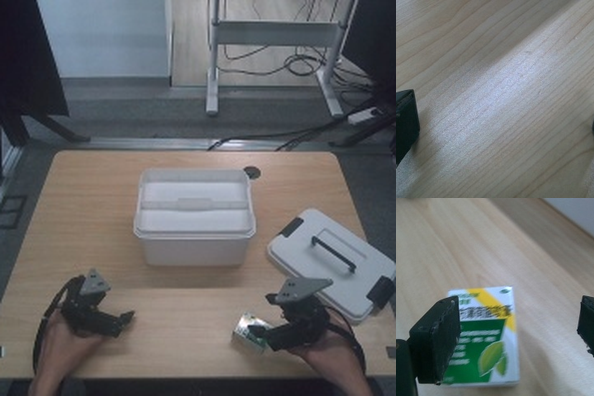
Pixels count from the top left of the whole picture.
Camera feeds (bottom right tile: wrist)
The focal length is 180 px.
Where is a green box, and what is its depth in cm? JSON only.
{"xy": [488, 342], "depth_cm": 11.0}
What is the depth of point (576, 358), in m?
0.145
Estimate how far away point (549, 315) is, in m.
0.163
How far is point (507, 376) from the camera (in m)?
0.101
